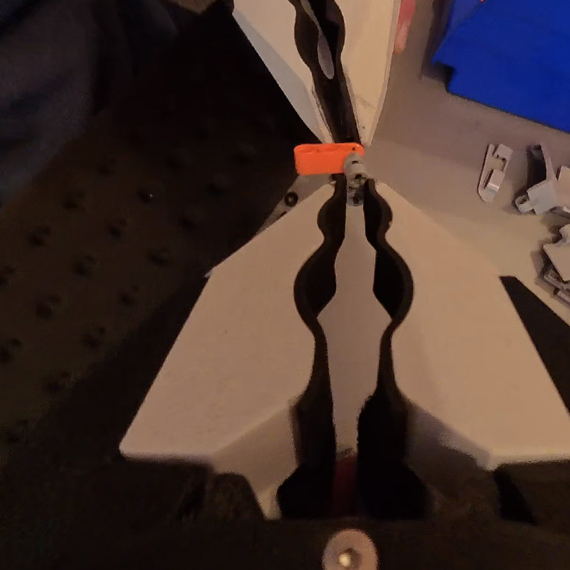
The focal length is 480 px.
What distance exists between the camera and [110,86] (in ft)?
0.945

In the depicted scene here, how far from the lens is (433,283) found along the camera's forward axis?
9.0 cm

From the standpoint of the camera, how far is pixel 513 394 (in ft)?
0.228

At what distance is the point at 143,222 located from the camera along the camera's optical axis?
23.5 cm

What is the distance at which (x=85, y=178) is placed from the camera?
0.778 feet

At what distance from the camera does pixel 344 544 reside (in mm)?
55

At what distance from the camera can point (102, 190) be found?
0.776ft

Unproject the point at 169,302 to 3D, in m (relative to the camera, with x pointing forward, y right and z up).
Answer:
(0.093, -0.020, -0.002)

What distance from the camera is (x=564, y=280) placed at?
24.8 centimetres

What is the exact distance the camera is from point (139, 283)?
229 mm

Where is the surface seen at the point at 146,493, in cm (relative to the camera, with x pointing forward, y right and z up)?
(6.5, -1.6, -2.5)

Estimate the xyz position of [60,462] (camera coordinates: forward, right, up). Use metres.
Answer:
(0.070, -0.028, -0.022)

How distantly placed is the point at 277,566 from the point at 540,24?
0.820 ft
